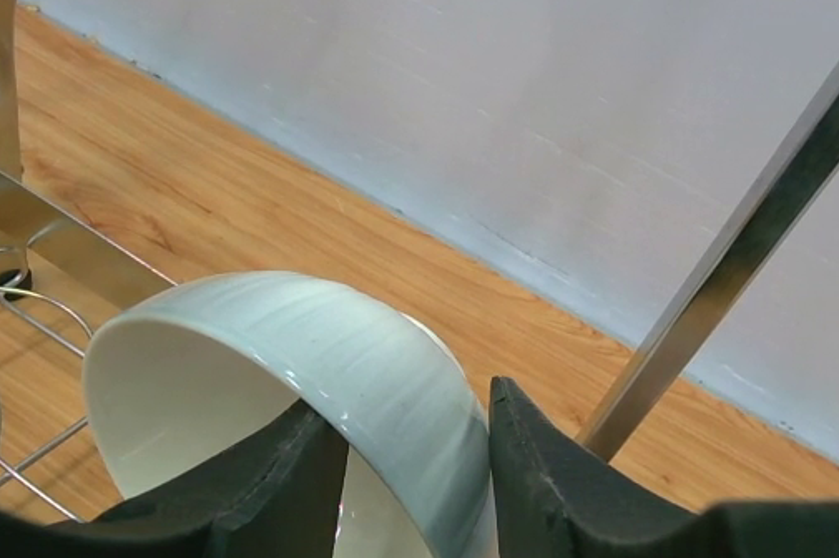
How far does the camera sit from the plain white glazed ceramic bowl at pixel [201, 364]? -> 16.9 cm
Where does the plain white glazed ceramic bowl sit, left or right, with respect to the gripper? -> Left
